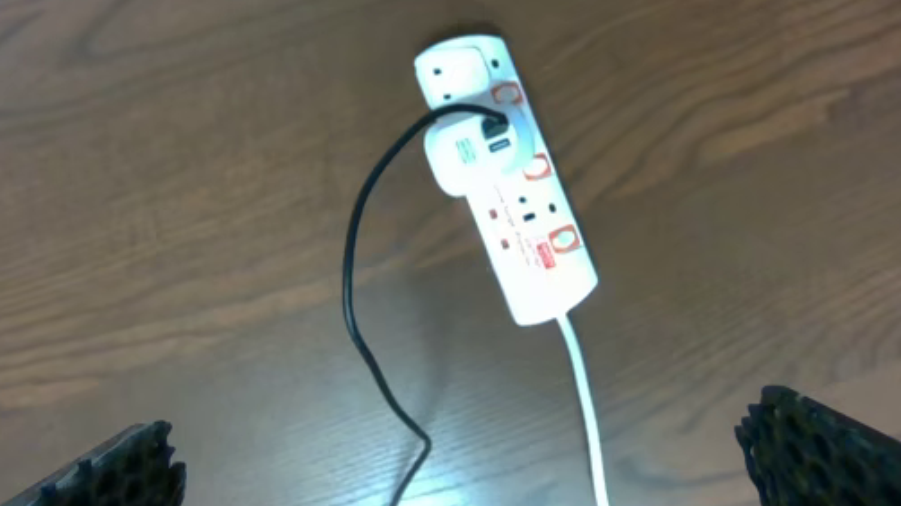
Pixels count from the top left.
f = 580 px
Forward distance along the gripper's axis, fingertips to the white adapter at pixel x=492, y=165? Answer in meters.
approx. 0.292 meters
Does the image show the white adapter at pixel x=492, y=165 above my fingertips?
yes
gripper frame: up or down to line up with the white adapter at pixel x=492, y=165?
down
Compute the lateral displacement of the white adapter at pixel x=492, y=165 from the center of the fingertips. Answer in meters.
right by 0.033 meters
